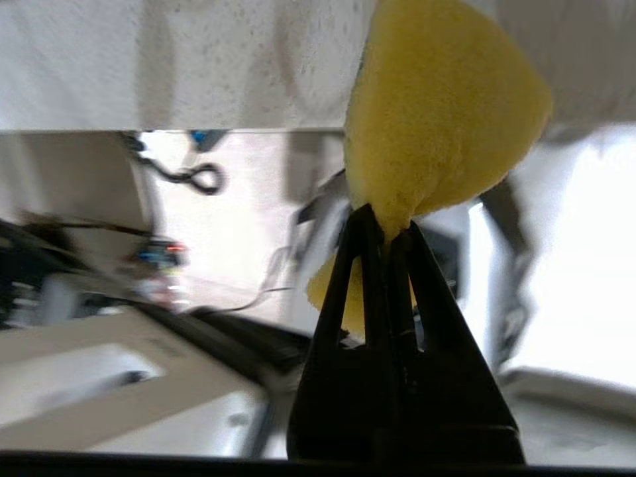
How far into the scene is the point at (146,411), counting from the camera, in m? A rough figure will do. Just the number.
0.32
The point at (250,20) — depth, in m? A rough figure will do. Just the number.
0.22
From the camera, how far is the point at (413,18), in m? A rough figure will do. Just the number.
0.11
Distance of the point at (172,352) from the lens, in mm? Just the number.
414
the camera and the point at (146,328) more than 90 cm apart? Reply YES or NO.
NO.
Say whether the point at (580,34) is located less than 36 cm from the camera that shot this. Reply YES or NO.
YES.
